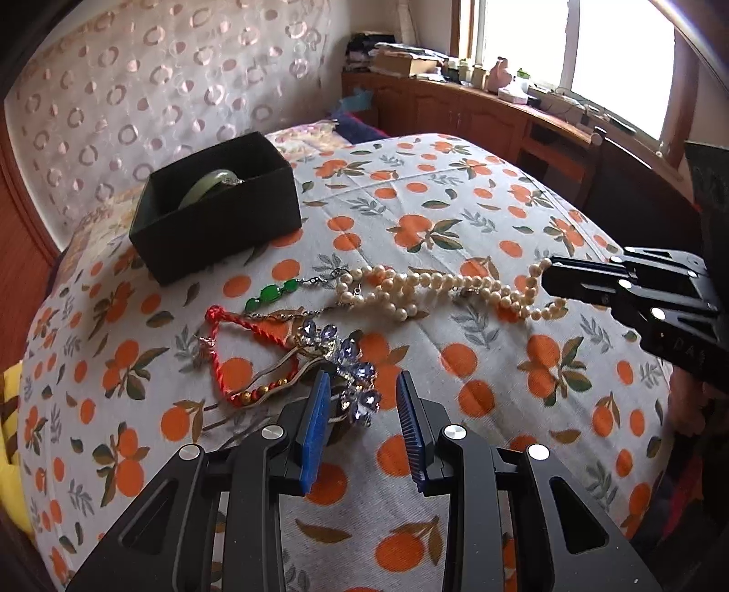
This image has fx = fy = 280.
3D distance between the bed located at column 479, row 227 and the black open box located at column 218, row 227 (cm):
20.7
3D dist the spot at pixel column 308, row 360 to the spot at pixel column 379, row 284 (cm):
6.8
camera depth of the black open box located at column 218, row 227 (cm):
17.4
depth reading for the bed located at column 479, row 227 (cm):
21.9
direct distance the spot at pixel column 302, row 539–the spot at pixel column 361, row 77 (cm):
222.0
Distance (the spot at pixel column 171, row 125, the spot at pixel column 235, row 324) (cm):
199.5
